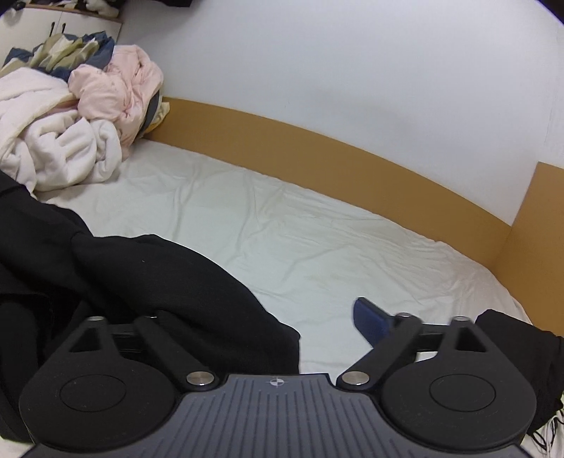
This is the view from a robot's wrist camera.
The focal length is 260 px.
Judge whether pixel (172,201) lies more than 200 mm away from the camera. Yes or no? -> yes
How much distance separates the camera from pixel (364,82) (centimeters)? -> 87.6 cm
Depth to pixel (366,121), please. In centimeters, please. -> 93.8 cm
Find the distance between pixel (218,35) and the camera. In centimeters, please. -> 93.0 cm
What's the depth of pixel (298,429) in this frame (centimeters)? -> 4.2 cm
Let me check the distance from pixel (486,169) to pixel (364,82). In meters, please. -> 0.643 m
